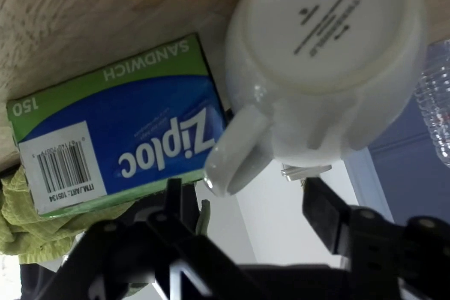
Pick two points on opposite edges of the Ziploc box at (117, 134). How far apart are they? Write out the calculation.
Physical size ≈ 12.3 cm
Opposite edges: (24, 168), (218, 98)
Size in pixels = √((218 − 24)² + (168 − 98)²) = 206 px
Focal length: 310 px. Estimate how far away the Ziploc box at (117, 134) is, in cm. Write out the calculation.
Distance = focal length × physical size ÷ size in pixels = 310 × 12.3 ÷ 206 = 18.5 cm
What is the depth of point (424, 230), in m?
0.110
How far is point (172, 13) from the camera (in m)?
0.158
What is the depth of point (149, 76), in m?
0.180
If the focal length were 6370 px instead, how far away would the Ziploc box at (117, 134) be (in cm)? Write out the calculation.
Distance = focal length × physical size ÷ size in pixels = 6370 × 12.3 ÷ 206 = 380.3 cm
